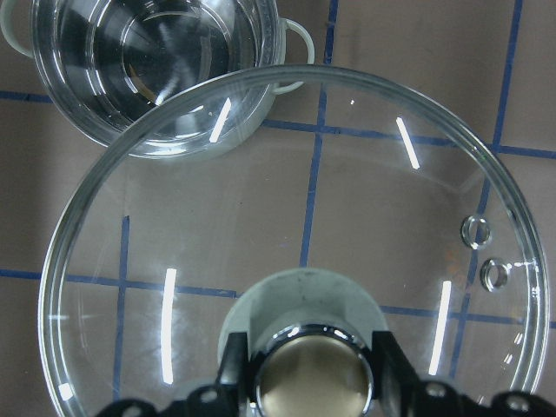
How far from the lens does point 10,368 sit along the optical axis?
1.864 feet

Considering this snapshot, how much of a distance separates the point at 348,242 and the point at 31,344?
1.526ft

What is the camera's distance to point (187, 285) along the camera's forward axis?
0.51 meters

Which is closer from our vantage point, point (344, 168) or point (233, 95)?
point (233, 95)

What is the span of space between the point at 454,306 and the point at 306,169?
269mm

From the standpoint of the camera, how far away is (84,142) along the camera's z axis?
526 millimetres

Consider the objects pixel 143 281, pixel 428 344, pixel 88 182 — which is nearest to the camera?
pixel 88 182

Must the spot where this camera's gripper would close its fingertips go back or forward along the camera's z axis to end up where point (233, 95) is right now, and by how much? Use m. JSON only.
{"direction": "forward", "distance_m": 0.030}

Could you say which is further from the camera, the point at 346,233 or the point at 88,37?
the point at 346,233

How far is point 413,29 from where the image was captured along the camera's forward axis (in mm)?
511

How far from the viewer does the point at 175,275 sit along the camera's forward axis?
1.672 ft

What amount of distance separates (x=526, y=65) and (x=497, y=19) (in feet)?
0.23

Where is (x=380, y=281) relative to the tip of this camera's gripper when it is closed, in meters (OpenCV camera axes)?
(0.128, 0.043, 0.397)

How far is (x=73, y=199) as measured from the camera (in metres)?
0.18

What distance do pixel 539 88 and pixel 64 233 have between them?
57.8 centimetres

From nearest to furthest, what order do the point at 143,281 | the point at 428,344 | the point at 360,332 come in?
the point at 360,332 → the point at 143,281 → the point at 428,344

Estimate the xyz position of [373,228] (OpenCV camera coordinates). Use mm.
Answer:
(126, 28, 547)

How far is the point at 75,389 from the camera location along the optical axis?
191 millimetres

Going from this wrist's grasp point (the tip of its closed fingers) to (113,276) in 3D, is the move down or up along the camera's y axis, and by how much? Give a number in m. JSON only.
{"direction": "down", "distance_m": 0.027}

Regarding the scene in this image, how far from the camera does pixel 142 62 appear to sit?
0.47 meters

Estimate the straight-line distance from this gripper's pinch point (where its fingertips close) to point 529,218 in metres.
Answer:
0.12

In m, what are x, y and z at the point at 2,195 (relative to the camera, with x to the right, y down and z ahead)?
(-0.368, -0.018, 0.533)

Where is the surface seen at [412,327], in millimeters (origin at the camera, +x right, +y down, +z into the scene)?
(184, 165, 563)

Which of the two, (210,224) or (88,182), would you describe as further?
(210,224)

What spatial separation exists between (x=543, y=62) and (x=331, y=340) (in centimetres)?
55.6

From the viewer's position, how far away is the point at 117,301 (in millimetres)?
500

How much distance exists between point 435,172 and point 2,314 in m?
0.61
